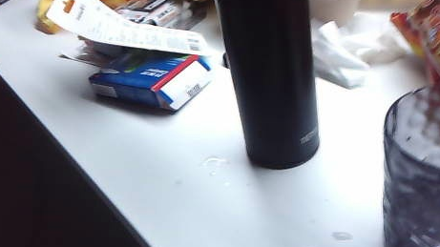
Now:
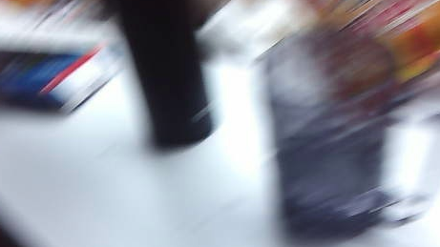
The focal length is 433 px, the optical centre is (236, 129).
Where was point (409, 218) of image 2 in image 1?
out of view
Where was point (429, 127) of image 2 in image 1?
out of view
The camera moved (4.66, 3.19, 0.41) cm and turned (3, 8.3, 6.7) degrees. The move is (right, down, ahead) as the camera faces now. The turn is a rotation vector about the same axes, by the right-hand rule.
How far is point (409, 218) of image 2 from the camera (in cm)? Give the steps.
Match in image 1: out of view, so can't triangulate
Depth ~ 25.9 cm
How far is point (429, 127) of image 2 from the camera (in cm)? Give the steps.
Match in image 1: out of view, so can't triangulate
Depth ~ 32.0 cm
